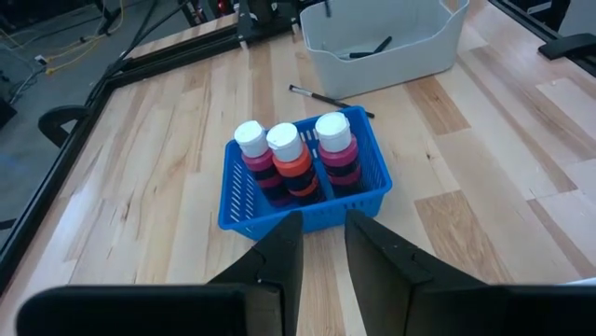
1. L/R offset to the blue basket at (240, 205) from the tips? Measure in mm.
Left: 70 millimeters.
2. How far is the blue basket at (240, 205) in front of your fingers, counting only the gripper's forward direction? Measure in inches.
About 7.0 inches.
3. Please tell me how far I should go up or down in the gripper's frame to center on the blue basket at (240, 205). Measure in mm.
Down: 81 millimeters.
